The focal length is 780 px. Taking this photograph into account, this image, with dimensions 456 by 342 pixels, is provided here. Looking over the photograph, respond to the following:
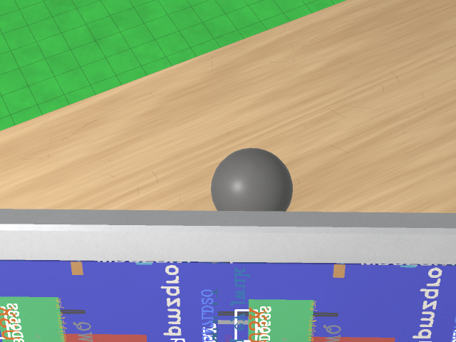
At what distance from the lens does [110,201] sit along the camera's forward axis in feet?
1.314

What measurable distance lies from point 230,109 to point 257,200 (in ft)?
0.295

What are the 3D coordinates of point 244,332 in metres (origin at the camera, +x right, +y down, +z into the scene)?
(0.004, 0.038, 0.184)

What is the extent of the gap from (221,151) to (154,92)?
5.7 cm

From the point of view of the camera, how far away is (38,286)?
17.8cm

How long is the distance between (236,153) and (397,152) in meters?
0.097

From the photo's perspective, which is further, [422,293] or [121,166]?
[121,166]

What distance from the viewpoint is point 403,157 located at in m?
0.415

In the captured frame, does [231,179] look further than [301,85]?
No

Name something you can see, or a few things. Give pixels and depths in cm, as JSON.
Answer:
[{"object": "ball", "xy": [251, 182], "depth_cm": 36.0}]

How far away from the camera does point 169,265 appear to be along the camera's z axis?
17.4 centimetres

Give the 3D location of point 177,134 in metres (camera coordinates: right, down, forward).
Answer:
(-0.027, -0.020, 0.426)

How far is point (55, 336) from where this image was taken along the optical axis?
0.186 meters

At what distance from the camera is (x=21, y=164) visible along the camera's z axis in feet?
1.361

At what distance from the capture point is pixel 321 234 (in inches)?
6.69

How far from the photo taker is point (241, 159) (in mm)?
367

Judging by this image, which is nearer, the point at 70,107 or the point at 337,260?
the point at 337,260
